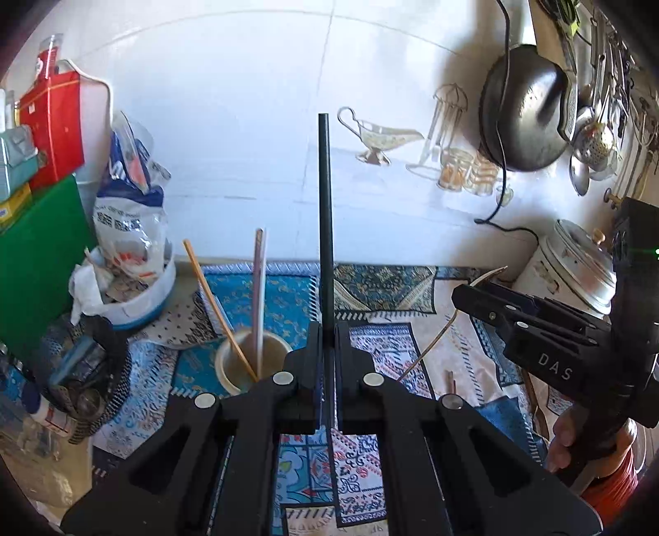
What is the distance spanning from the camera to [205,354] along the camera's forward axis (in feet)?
1.116

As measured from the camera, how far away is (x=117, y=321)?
263mm

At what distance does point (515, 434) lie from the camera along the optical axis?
279 mm

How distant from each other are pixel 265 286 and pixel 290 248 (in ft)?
0.290

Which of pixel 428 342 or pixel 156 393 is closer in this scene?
pixel 156 393

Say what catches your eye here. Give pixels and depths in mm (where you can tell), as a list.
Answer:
- green board (37, 264)
- cream cup (235, 373): 267 mm
- long black stick (325, 215)
- white rice cooker (577, 264)
- black pan (523, 120): 233 mm

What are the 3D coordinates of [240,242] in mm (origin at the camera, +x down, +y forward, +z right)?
(-42, 428, -159)

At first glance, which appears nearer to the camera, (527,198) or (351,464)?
(351,464)

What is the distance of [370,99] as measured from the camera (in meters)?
0.291

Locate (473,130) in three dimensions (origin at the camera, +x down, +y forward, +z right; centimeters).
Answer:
(-21.8, 31.7, 23.0)

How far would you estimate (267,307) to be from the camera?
43.4 cm

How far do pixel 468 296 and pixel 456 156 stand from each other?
30.2cm

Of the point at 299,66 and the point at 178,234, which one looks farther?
the point at 178,234

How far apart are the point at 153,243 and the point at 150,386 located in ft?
0.694

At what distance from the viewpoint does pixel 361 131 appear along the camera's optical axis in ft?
1.058

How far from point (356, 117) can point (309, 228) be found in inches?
7.77

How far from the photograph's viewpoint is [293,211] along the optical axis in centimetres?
40.0

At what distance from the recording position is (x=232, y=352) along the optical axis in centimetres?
27.1
